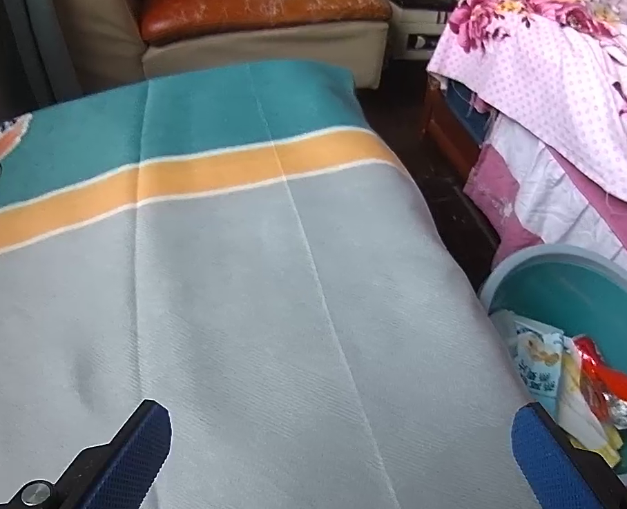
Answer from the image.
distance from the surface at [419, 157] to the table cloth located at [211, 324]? 1.034 metres
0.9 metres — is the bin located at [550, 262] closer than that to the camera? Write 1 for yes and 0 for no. 1
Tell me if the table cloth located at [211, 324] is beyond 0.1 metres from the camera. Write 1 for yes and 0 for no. 1
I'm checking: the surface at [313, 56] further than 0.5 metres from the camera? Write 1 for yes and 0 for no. 1
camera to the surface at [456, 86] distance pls 0.703 metres
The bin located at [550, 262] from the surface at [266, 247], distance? 0.276 metres
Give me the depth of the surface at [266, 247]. 0.282 metres
